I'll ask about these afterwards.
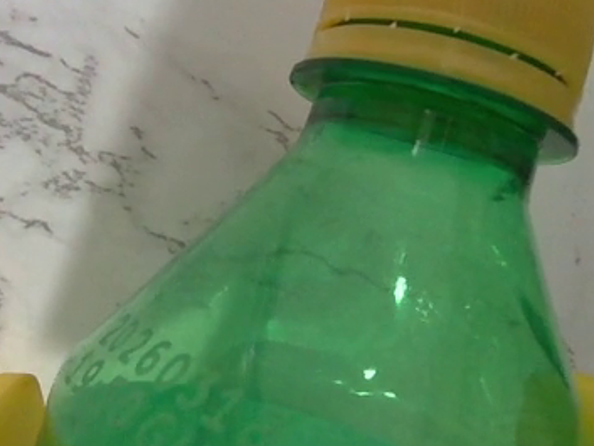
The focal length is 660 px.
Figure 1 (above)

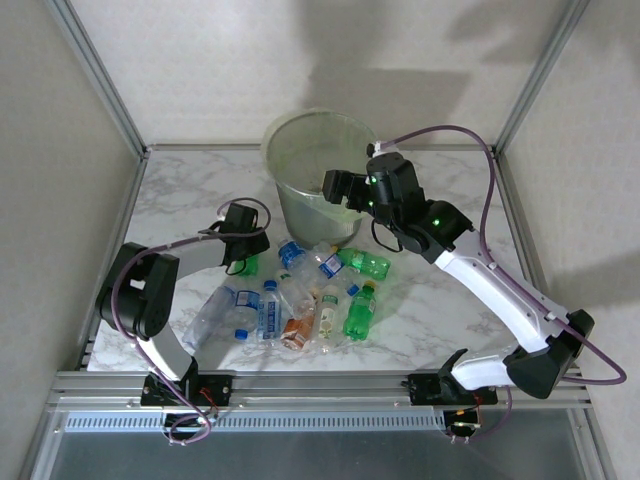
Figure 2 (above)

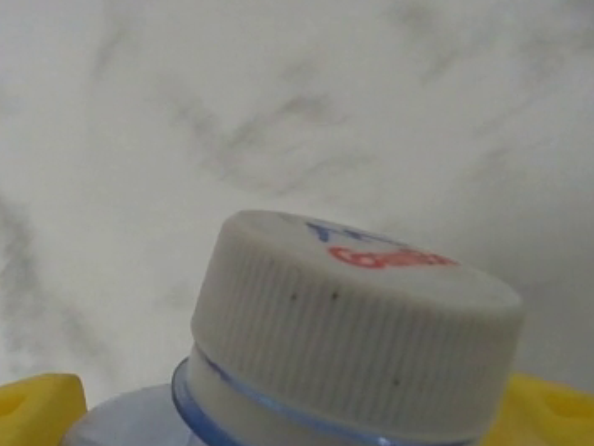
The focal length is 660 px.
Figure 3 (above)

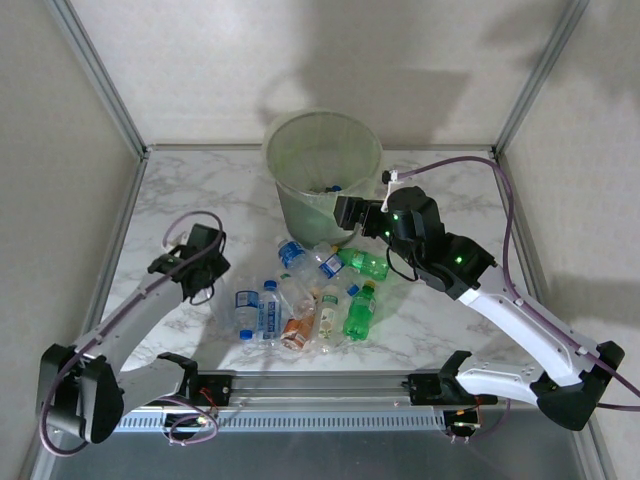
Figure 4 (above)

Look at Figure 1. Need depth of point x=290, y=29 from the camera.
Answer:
approximately 107 mm
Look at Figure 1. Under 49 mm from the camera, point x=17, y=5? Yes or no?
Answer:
no
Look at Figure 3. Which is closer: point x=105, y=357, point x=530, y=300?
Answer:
point x=105, y=357
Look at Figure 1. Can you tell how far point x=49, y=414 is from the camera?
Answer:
approximately 77 mm
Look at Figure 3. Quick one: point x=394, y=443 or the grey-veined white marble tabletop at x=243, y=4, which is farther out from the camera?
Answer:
the grey-veined white marble tabletop at x=243, y=4
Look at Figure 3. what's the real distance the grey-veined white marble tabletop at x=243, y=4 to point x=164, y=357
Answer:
approximately 98 mm
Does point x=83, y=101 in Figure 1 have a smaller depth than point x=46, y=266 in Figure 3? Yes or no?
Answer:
yes
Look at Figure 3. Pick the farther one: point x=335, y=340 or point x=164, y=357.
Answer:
point x=164, y=357
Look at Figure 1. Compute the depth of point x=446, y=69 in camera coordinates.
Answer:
approximately 73 mm
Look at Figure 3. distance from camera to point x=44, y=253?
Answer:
approximately 168 mm
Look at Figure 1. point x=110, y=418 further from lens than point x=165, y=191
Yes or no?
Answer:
no
